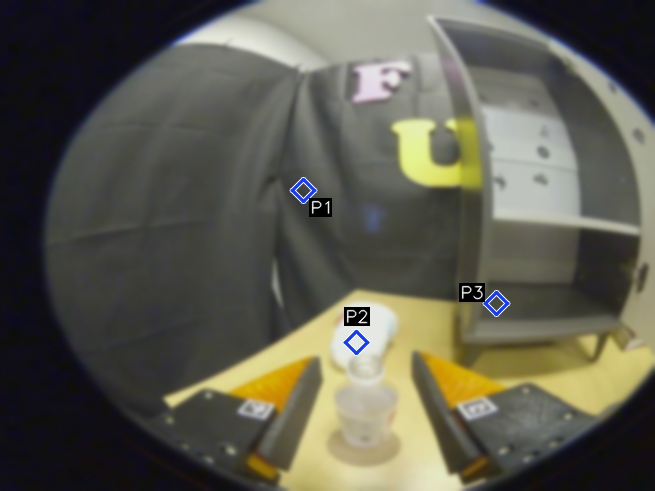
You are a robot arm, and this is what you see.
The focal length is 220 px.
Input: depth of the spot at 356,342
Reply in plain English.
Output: The z-distance from the camera to the spot at 356,342 is 35.7 centimetres.
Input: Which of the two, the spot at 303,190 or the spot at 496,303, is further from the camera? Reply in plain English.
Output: Between the spot at 303,190 and the spot at 496,303, the object deeper in the scene is the spot at 303,190.
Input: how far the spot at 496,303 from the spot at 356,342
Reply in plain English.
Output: From the spot at 496,303 to the spot at 356,342 it is 29.9 centimetres.
